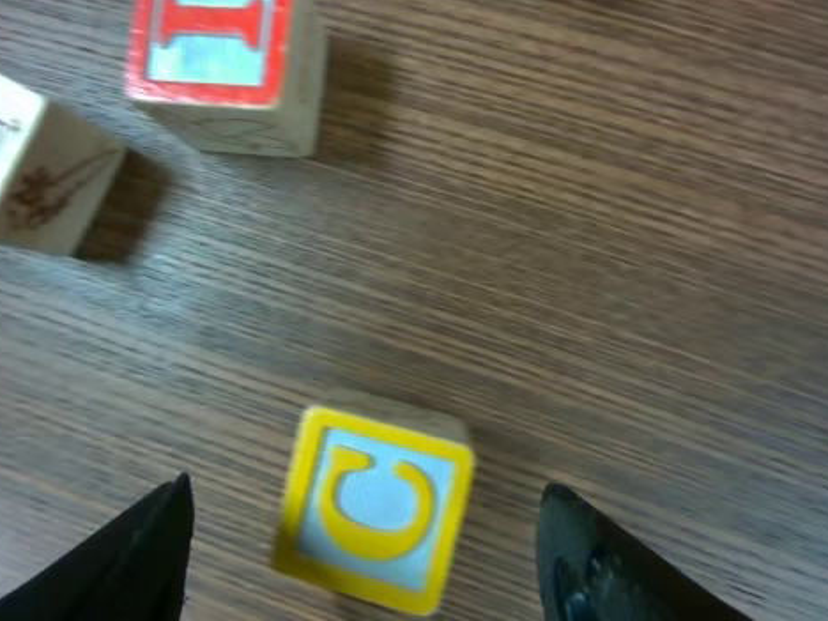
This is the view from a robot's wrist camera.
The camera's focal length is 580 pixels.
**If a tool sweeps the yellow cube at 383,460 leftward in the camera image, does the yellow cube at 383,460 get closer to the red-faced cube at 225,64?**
yes

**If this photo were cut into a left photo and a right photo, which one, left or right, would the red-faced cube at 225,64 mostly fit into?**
left

